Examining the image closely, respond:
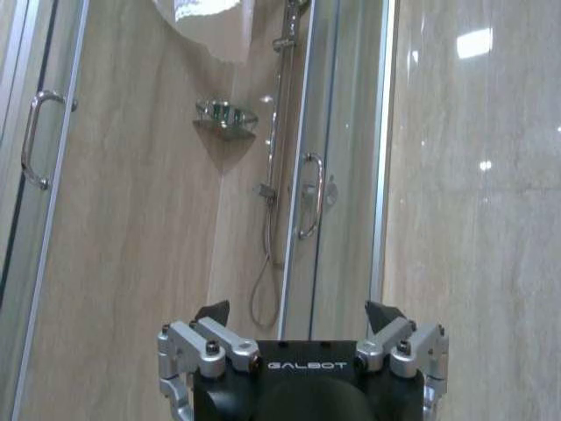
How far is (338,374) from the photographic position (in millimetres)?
126

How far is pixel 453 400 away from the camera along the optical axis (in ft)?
2.58

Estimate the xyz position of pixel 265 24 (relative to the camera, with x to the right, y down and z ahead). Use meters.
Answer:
(-0.099, -0.734, 1.473)

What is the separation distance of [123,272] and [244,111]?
76.9cm

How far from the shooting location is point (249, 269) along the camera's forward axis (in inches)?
51.42

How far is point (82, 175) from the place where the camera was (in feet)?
3.35

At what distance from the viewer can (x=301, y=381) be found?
4.74 inches

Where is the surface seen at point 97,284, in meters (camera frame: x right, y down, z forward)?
(-0.704, 0.200, 1.066)

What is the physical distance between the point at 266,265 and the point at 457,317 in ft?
2.36

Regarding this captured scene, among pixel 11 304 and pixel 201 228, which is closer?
pixel 11 304

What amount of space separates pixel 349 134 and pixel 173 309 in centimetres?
96.7

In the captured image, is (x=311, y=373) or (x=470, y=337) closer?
(x=311, y=373)

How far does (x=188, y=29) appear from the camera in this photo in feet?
1.57

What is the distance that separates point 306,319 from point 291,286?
0.07m

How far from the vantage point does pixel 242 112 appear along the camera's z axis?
141.9 centimetres

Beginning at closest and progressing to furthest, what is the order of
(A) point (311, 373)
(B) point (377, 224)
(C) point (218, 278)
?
(A) point (311, 373), (B) point (377, 224), (C) point (218, 278)

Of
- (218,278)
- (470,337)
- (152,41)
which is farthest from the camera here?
(218,278)

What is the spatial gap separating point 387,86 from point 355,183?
26.7cm

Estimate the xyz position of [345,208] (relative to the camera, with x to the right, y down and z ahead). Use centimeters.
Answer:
(23.0, -1.6, 106.4)

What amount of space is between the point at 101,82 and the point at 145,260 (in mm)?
551

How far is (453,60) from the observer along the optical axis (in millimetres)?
937

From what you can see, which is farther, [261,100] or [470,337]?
[261,100]

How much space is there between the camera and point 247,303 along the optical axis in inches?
50.55
